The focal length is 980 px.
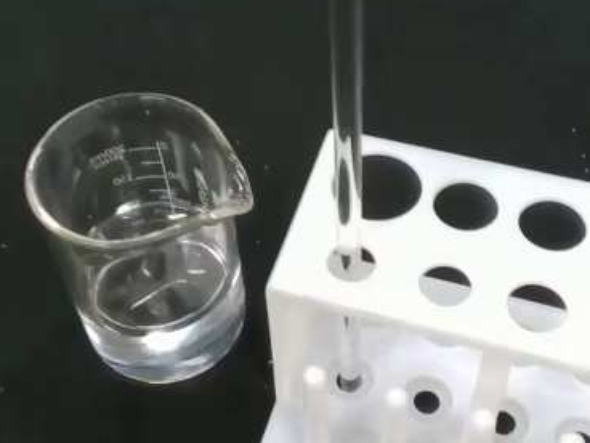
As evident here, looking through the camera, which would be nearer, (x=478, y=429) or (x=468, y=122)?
(x=478, y=429)

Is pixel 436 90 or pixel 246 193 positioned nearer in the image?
pixel 246 193

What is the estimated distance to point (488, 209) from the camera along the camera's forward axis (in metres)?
0.33

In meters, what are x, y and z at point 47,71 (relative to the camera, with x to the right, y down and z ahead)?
(-0.125, -0.076, 0.494)

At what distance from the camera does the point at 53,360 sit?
1.303 feet

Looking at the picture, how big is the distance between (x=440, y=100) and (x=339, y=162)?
205mm

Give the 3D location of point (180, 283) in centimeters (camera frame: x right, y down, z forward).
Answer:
(-4.1, 2.2, 35.1)

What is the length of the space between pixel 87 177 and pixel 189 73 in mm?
143

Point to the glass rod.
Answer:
[345, 20]

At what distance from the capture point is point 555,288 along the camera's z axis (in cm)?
30.4

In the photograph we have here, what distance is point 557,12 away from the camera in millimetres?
506

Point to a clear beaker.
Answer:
[138,238]

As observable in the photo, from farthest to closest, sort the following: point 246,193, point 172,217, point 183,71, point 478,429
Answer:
1. point 183,71
2. point 172,217
3. point 246,193
4. point 478,429

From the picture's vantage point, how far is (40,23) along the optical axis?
1.690 ft

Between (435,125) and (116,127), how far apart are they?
6.72 inches

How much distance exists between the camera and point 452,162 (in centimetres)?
33.6

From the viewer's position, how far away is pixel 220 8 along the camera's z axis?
517 millimetres

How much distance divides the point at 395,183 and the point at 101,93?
0.20 meters

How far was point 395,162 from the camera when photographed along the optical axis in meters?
0.34
